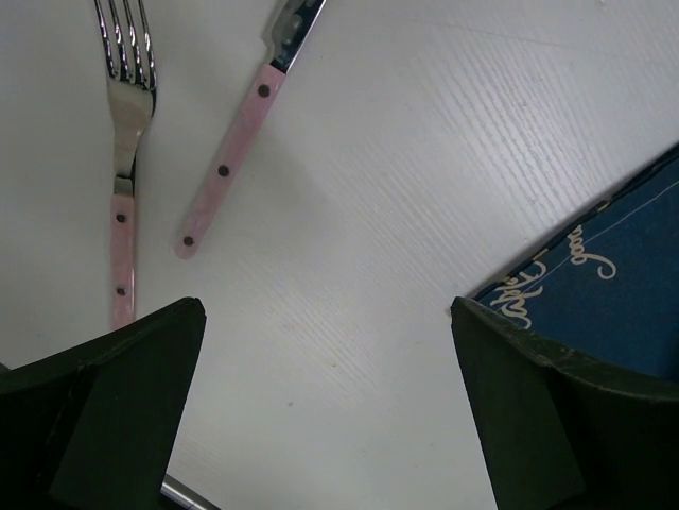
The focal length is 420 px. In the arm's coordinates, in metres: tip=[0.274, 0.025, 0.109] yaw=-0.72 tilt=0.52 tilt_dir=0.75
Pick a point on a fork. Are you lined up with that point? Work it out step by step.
Fork: at (131, 63)
Going straight down, the gripper lands at: (322, 228)
Error right in the image ≈ -0.091 m
Error up in the image ≈ 0.087 m
Image right, in the arm's axes = (cos(yaw), sin(yaw)) = (cos(-0.72), sin(-0.72)) = (0.752, -0.659)
Image up, in the arm's axes = (-sin(yaw), cos(yaw)) = (0.659, 0.752)
Move = error right × image right + error up × image up = -0.091 × (0.752, -0.659) + 0.087 × (0.659, 0.752) = (-0.011, 0.125) m
Goal = tip + move = (0.274, 0.025) + (-0.011, 0.125) = (0.263, 0.150) m
Length of the move = √((-0.011)² + 0.125²) = 0.125 m
Lined up (within 0.02 m)? 0.125 ≥ 0.02, so no
